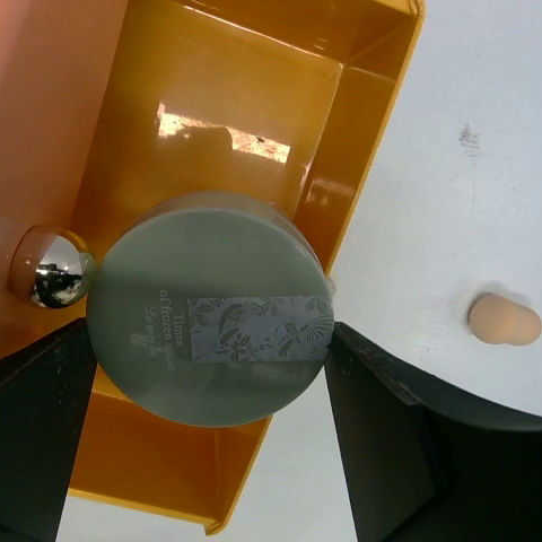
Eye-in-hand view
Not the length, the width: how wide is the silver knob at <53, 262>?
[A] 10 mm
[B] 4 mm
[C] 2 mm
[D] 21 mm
[D]
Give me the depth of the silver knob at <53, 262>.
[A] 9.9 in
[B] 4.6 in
[B]
